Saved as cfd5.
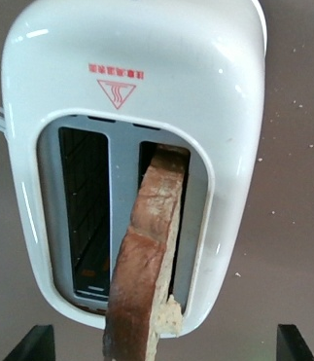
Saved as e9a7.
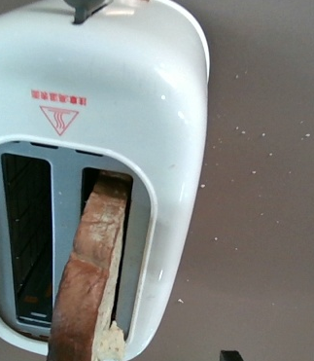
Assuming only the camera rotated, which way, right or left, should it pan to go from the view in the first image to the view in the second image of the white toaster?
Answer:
right
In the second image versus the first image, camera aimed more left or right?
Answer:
right
